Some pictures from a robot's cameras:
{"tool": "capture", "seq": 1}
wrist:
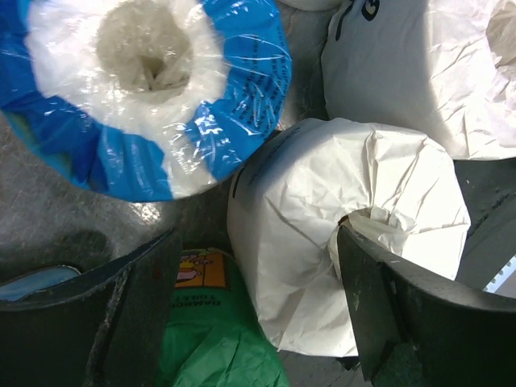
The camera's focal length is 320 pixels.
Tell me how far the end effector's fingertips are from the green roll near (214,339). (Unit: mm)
49 mm
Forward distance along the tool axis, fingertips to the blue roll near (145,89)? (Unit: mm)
26 mm
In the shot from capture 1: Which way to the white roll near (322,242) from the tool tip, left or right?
right
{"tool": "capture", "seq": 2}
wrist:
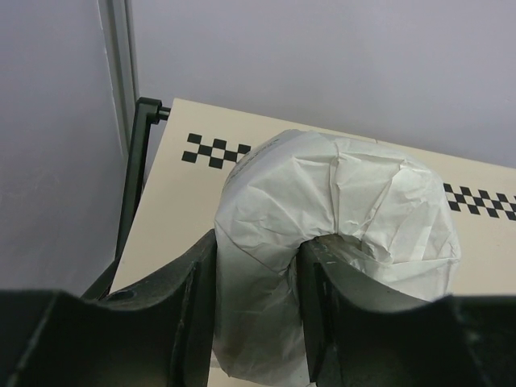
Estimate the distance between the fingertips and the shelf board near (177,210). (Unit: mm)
125 mm
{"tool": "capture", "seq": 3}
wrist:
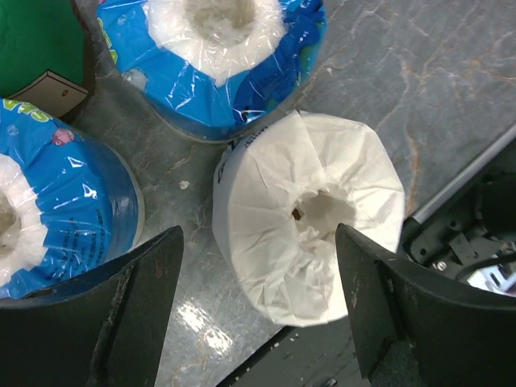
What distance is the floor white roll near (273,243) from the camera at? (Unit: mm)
156 mm
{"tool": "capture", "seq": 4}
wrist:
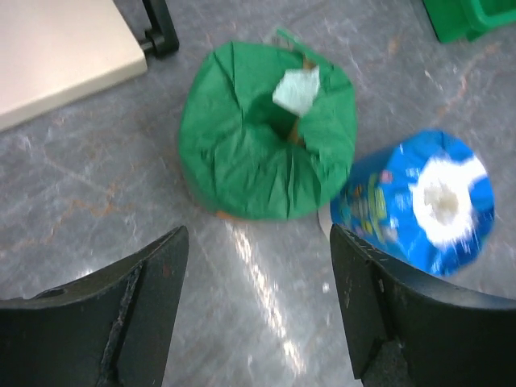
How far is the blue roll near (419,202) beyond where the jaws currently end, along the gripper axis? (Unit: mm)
60 mm
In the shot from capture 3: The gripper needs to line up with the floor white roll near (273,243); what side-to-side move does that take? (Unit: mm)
7 mm to the right
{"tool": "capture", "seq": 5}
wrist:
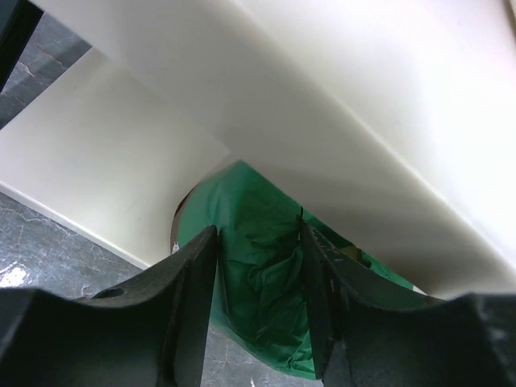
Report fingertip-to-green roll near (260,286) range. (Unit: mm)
27 mm
